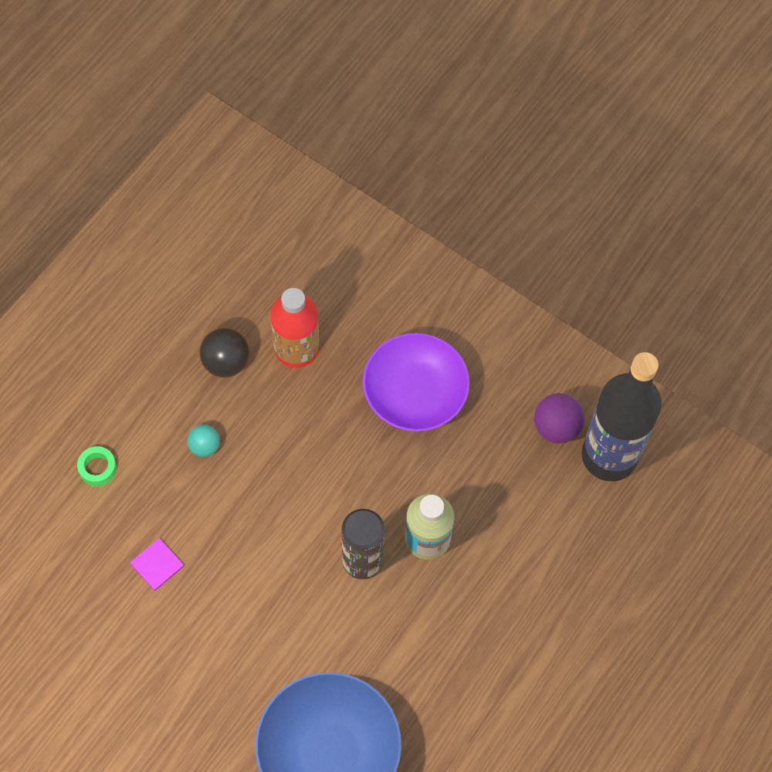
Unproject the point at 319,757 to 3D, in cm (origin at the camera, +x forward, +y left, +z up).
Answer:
(213.4, 8.3, -46.0)

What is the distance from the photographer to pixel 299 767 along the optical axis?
6.983 feet

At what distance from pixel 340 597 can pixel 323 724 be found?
0.546 feet

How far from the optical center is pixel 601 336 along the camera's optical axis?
315.5 centimetres

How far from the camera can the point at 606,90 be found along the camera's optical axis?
11.028 ft

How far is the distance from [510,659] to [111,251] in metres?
0.792

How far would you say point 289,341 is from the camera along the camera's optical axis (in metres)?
2.265

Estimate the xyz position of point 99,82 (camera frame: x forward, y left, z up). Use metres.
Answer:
(3.346, 0.556, 0.588)

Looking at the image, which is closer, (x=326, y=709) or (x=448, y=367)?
(x=326, y=709)

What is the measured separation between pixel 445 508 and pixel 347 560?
0.141 metres

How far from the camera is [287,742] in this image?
2.136m

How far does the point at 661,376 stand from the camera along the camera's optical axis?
3.126 meters

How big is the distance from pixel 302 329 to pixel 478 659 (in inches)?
18.93

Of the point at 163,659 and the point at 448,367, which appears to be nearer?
the point at 163,659

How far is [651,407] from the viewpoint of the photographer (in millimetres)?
2101

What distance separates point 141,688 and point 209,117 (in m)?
0.836

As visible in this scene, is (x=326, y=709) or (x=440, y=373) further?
(x=440, y=373)

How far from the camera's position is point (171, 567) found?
2224 millimetres

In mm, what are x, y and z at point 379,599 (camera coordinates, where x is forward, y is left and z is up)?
(2219, 8, -275)

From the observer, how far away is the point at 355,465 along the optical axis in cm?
229.0

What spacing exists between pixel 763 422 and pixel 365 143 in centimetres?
91.5
